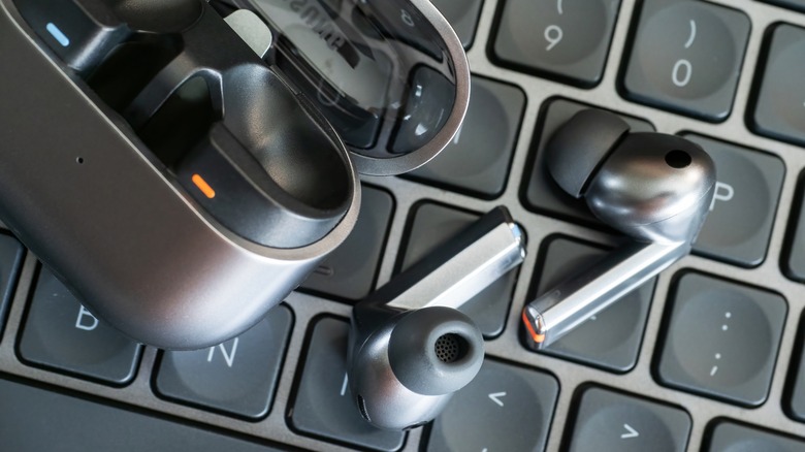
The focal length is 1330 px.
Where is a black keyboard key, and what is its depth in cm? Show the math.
Position in the image: (230, 369)
Endpoints: (164, 396), (287, 343)
Size in the image = √((287 − 164)² + (396 − 343)²) = 134 px
Real size ≈ 1.8 cm
Depth = focal length × real size / size in the image = 1330 × 1.8 / 134 = 17.9 cm
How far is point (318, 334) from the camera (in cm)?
18.0
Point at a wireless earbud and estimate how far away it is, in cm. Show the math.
Position in the image: (628, 204)
Endpoints: (547, 345), (656, 134)
Size in the image = √((656 − 547)² + (345 − 134)²) = 237 px
Real size ≈ 3.2 cm
Depth = focal length × real size / size in the image = 1330 × 3.2 / 237 = 18.0 cm
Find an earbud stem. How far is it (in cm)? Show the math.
Position in the image: (597, 289)
Endpoints: (526, 330), (687, 241)
Size in the image = √((687 − 526)² + (330 − 241)²) = 184 px
Real size ≈ 2.5 cm
Depth = focal length × real size / size in the image = 1330 × 2.5 / 184 = 18.1 cm
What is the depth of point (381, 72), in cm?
17.6
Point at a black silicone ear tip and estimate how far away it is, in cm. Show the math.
Position in the image: (436, 351)
Endpoints: (388, 355), (482, 346)
Size in the image = √((482 − 388)² + (355 − 346)²) = 94 px
Real size ≈ 1.2 cm
Depth = focal length × real size / size in the image = 1330 × 1.2 / 94 = 17.0 cm
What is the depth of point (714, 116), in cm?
18.5
